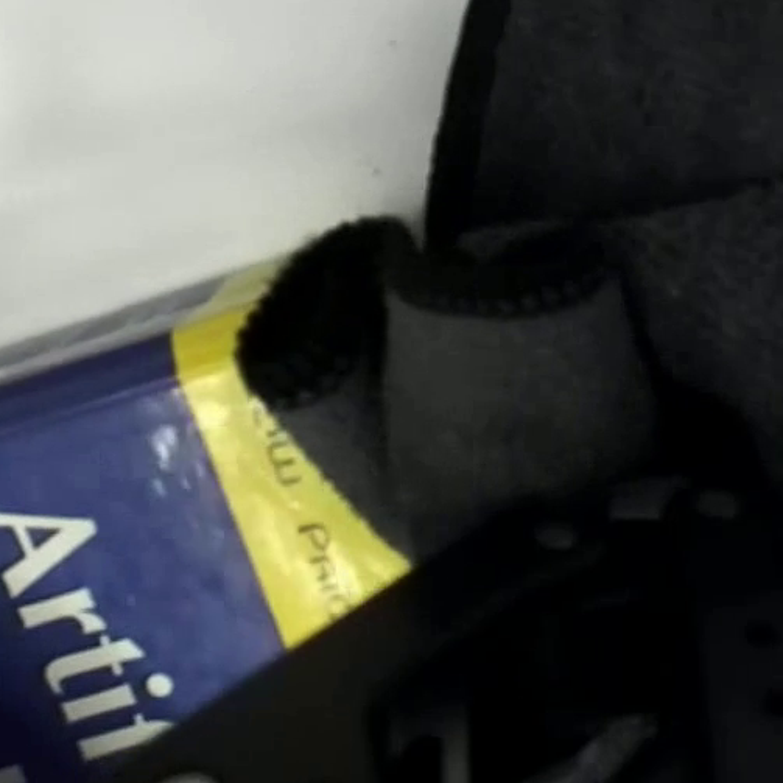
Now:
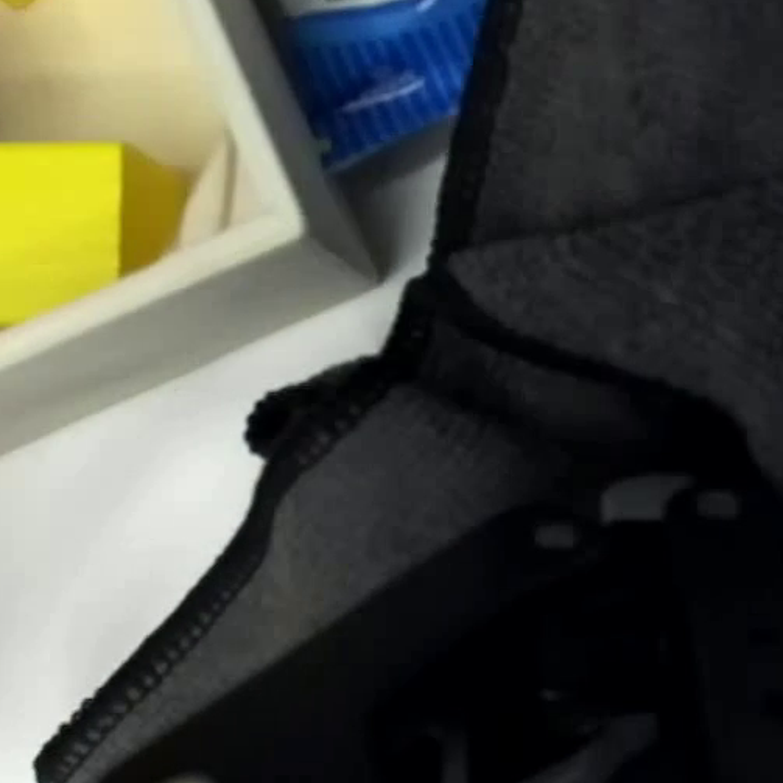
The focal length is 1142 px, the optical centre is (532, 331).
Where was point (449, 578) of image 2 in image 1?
on the gripper
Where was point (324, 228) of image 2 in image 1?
out of view
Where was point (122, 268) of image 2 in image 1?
out of view
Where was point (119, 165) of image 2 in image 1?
out of view
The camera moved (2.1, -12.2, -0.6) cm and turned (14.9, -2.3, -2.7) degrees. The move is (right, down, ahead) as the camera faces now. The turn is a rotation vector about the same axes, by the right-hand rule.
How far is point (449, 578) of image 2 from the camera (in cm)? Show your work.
In image 1: it moves with the camera, so can't triangulate
Depth ≈ 11.3 cm
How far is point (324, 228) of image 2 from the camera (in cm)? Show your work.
In image 1: out of view, so can't triangulate
Depth ≈ 16.7 cm
